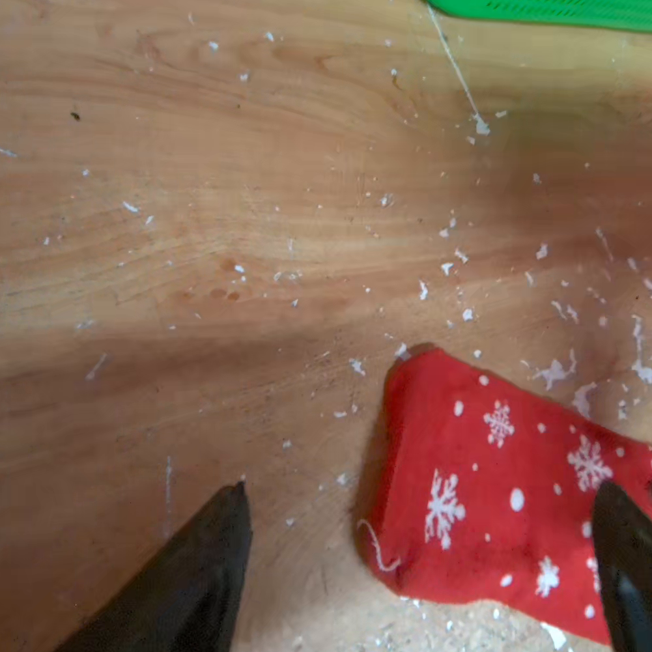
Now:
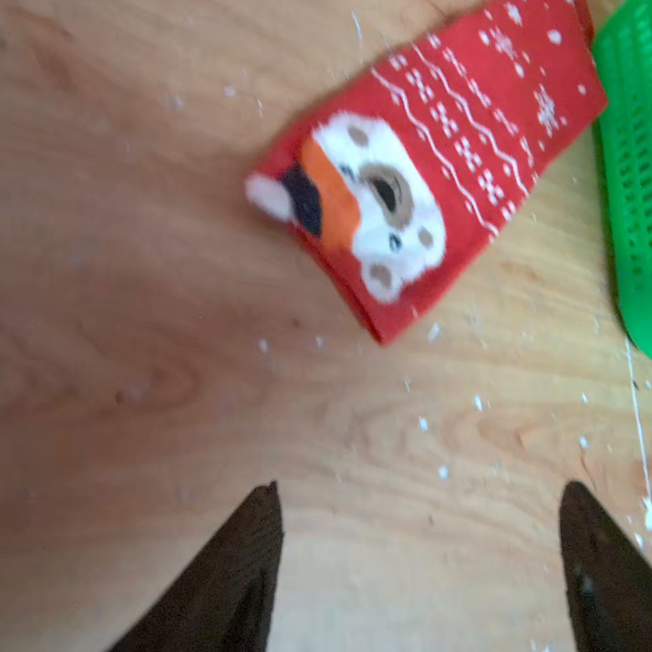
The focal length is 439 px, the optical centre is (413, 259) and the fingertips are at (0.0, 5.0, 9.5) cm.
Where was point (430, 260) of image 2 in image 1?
out of view
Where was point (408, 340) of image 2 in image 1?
out of view
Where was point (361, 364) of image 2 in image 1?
[137, 2]
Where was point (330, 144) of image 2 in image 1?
out of view
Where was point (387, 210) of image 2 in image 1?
out of view
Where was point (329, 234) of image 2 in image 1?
out of view
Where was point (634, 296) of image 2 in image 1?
out of view
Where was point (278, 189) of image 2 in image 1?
out of view
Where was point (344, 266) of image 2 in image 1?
out of view
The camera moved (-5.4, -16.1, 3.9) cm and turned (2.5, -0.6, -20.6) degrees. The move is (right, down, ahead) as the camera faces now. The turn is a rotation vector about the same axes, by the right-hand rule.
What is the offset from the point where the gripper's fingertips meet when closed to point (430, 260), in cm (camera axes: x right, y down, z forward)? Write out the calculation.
Match in image 1: out of view, so can't triangulate
Depth by eye ~ 16.8 cm
Right of the camera = (x - centre x) * depth / focal length = (430 - 413) * 16.8 / 439 = 0.7 cm
Down from the camera = (y - centre y) * depth / focal length = (260 - 259) * 16.8 / 439 = 0.0 cm
From the fingertips = (right, down, depth) - fingertips = (0.7, 0.0, 16.8) - (0.0, 5.0, 9.5) = (0.7, -5.0, 7.3) cm
Is that point where the fingertips would close? no
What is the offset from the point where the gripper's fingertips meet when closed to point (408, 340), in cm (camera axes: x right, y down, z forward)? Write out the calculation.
Match in image 1: out of view, so can't triangulate
Depth by eye ~ 16.3 cm
Right of the camera ~ -0.2 cm
Down from the camera ~ 2.8 cm
From the fingertips = (right, down, depth) - fingertips = (-0.2, 2.8, 16.3) - (0.0, 5.0, 9.5) = (-0.2, -2.2, 6.8) cm
Is that point where the fingertips would close? no
